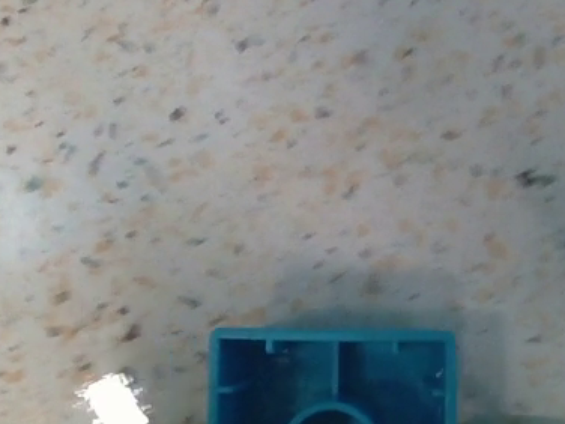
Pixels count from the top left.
Question: What's nearer the camera in this picture, the blue brick at (329, 400) or the spot at (83, 18)?
Answer: blue brick at (329, 400)

Question: How far is the spot at (148, 298) from where the picture was taken, in centimetres?
Answer: 10.2

Question: If I'm looking through this camera, how far away is the spot at (496, 287), in centimetres?
Answer: 9.4

Question: camera to the spot at (211, 376) distance pls
Measure in centimetres.
Answer: 8.2

